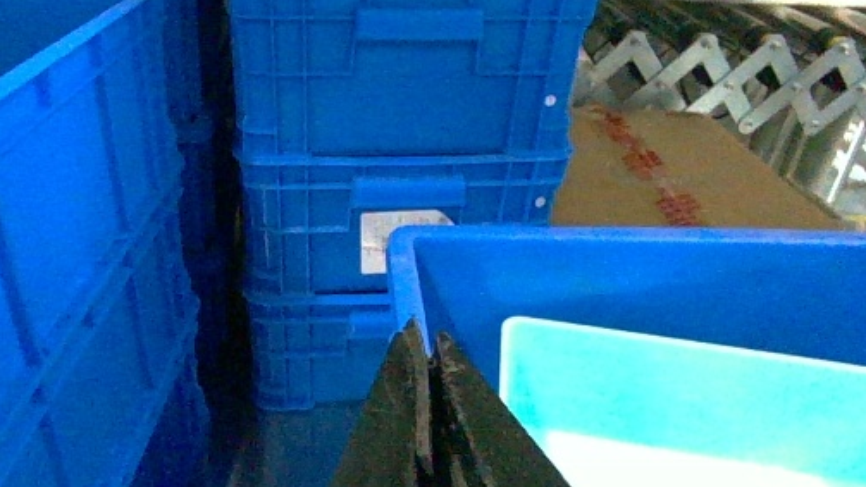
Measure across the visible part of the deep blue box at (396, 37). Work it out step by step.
True span ≈ 30.1 cm
Endpoints: (233, 33), (579, 42)
Span in pixels = √((579 - 233)² + (42 - 33)²) = 346 px
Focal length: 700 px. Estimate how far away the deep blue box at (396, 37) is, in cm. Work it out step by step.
Depth = focal length · true span / span in pixels = 700 · 30.1 / 346 = 60.9 cm
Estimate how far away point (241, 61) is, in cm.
58.7
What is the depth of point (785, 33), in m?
1.145
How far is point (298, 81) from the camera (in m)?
0.599
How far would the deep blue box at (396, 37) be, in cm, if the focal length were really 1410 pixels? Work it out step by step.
Depth = focal length · true span / span in pixels = 1410 · 30.1 / 346 = 122.7 cm
